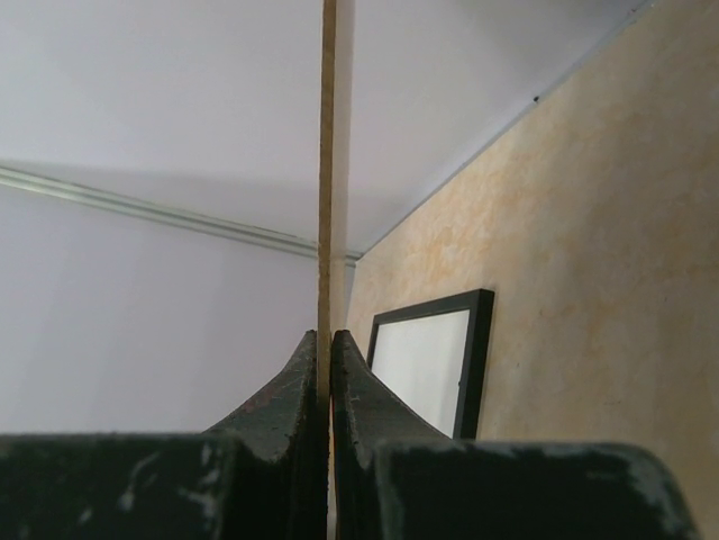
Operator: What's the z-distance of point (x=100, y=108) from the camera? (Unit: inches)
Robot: 25.9in
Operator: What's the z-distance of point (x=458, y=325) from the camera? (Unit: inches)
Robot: 19.8in
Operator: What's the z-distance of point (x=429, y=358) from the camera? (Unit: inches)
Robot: 21.9in
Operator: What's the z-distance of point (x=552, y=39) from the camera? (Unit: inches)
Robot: 16.7in
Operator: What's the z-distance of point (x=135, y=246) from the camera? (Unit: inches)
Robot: 39.1in
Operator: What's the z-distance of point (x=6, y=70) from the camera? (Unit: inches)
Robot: 23.7in
